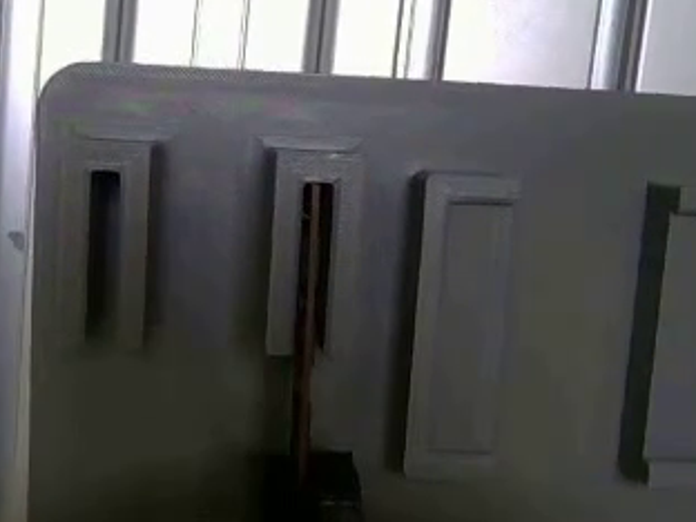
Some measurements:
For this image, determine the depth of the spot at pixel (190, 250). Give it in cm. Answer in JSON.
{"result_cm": 16.7}
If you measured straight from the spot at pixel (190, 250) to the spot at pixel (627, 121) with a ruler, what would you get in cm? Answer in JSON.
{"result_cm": 8.8}
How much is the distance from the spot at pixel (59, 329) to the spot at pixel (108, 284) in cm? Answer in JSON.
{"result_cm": 1.4}
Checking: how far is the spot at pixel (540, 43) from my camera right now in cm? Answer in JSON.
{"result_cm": 18.0}
